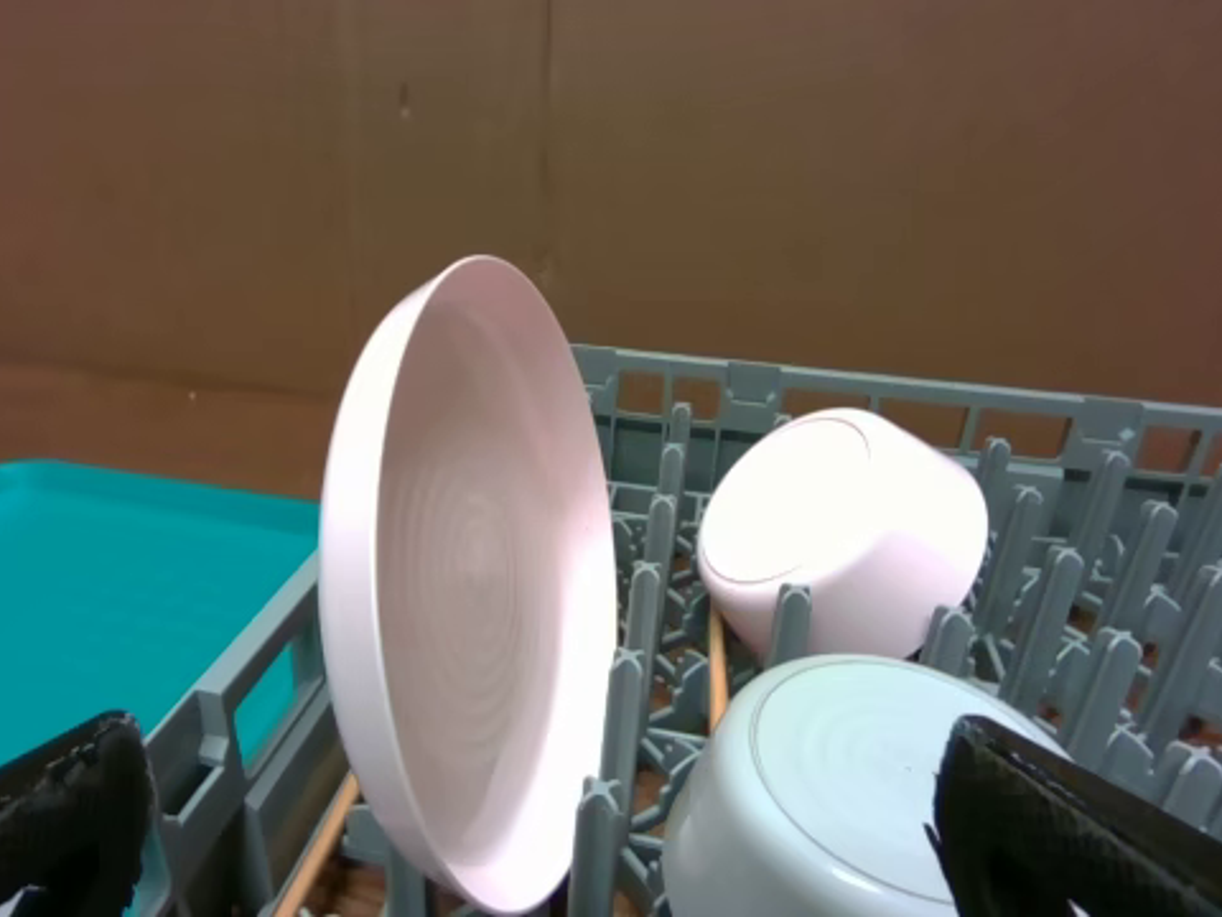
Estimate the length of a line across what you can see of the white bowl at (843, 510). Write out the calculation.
Physical size: about 10.8 cm
Edge pixels: (701, 530), (986, 535)
Apparent size = sqrt((986 - 701)^2 + (535 - 530)^2) = 285 px
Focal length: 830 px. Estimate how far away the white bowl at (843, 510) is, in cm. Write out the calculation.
Depth = focal length * physical size / apparent size = 830 * 10.8 / 285 = 31.5 cm
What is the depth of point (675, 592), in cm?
41.9
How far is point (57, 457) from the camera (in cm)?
58.0
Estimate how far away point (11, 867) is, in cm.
7.2
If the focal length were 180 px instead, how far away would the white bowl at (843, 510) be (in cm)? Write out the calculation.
Depth = focal length * physical size / apparent size = 180 * 10.8 / 285 = 6.8 cm
